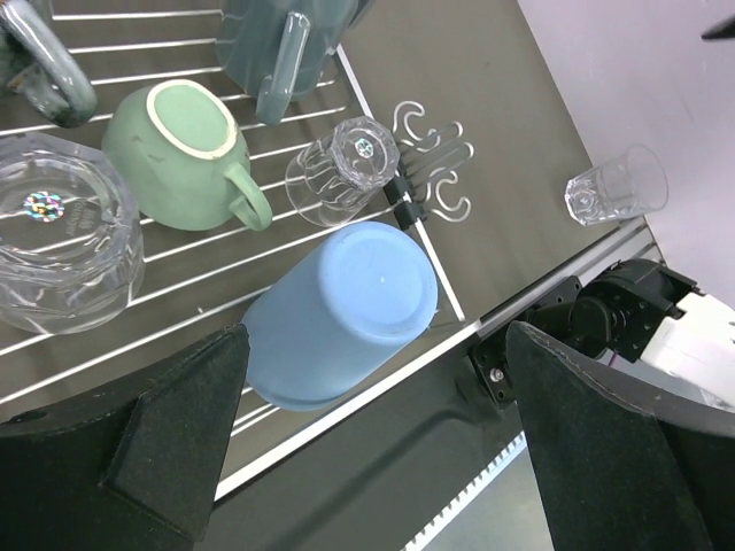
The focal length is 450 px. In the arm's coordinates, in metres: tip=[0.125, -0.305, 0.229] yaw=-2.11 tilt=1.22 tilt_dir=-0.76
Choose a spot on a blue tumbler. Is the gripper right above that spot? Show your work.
Blue tumbler: pixel (345, 304)
Going straight down, the gripper lands at: (274, 360)
Gap right in the picture ~ 0.008 m
Gap up in the picture ~ 0.018 m
Picture right, in the arm's axes = (cos(yaw), sin(yaw)) = (cos(-2.11), sin(-2.11)) = (-0.513, -0.858)
Picture up, in the arm's axes = (-sin(yaw), cos(yaw)) = (0.858, -0.513)
Move = gap right * picture right + gap up * picture up = 0.008 * (-0.513, -0.858) + 0.018 * (0.858, -0.513) = (0.011, -0.016) m
New position = tip + move = (0.125, -0.305) + (0.011, -0.016) = (0.136, -0.321) m
Length of the move = sqrt(0.011**2 + (-0.016)**2) = 0.019 m
Lined up (within 0.02 m)? 0.019 < 0.02, so yes
